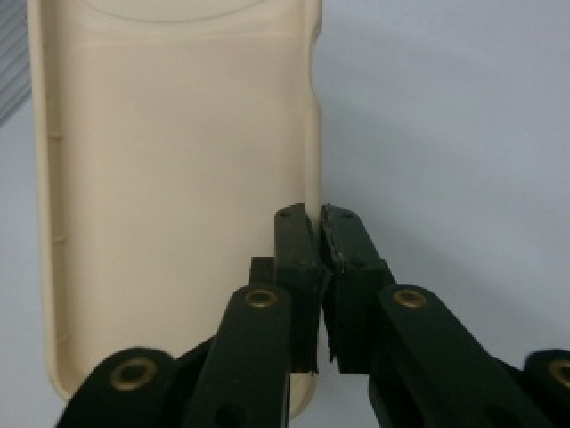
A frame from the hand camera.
Could you check if pixel (127, 127) is closer to the camera than 200 mm? -> Yep.
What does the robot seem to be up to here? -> Gripping a cream case by its edge
Please compute the straight-line distance between pixel (535, 172) and the case seen at (171, 179). -> 156 mm.
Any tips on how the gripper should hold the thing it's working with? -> Pinch the thin rim gently
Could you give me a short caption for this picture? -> Black gripper pinching a cream shell's side
